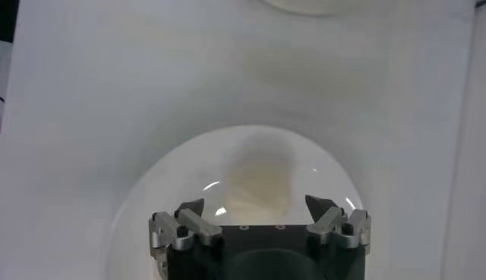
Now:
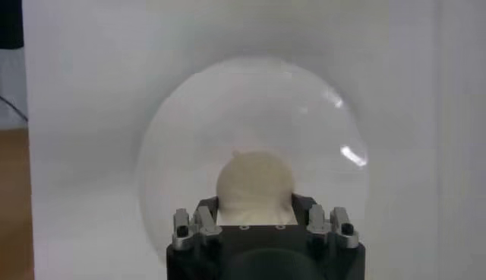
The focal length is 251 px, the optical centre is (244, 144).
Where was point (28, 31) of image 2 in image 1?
[16, 60]
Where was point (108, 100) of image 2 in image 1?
[94, 148]
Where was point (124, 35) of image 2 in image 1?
[125, 77]
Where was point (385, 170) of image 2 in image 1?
[389, 258]
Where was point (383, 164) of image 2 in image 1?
[388, 251]
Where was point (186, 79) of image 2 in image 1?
[186, 134]
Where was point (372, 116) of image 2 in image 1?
[384, 196]
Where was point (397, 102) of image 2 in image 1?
[412, 184]
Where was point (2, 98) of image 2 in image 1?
out of view
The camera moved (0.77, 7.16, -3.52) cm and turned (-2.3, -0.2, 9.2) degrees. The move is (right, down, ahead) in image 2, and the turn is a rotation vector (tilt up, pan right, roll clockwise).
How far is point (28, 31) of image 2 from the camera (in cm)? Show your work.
Match in image 1: (16, 60)
Lens distortion: small
Without the rotation = (16, 60) rotated by (2.3, 0.2, -9.2) degrees = (4, 87)
Shift in y = 87 − 31 = 56 px
Pixels from centre = 87 − 144 = -57 px
Depth = (focal length × move down − pixels from centre × move ahead) ÷ shift = (251 × 7.16 − (-57) × (-3.52)) ÷ 56 = (1797.16 − 200.64) ÷ 56 = 1596.52 ÷ 56 = 28.5 cm
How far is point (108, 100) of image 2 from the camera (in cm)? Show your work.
Match in image 1: (94, 148)
Lens distortion: small
Without the rotation = (94, 148) rotated by (2.3, 0.2, -9.2) degrees = (97, 162)
Shift in y = 162 − 100 = 62 px
Pixels from centre = 162 − 144 = 18 px
Depth = (focal length × move down − pixels from centre × move ahead) ÷ shift = (251 × 7.16 − 18 × (-3.52)) ÷ 62 = (1797.16 − (-63.36)) ÷ 62 = 1860.52 ÷ 62 = 30.0 cm
